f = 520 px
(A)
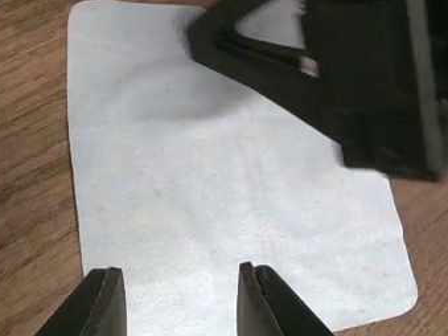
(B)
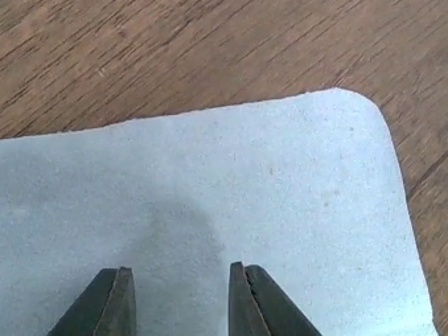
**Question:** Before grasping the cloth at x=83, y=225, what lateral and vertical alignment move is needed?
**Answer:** Move 19 millimetres to the left and 9 millimetres up to align with the cloth at x=83, y=225.

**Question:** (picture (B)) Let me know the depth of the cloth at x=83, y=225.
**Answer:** I'd estimate 100 millimetres.

